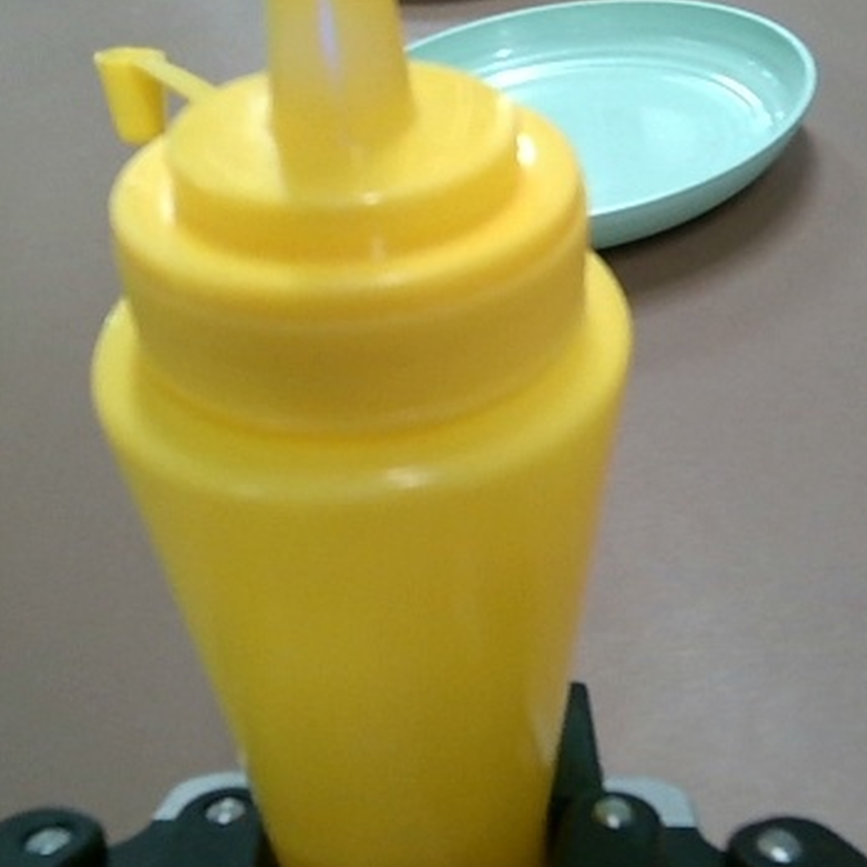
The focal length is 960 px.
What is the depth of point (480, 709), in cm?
9.0
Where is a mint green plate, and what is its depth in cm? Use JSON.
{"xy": [681, 98], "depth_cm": 40.3}
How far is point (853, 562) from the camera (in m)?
0.220
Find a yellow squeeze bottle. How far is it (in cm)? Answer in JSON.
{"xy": [361, 366], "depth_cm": 6.8}
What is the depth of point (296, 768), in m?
0.094
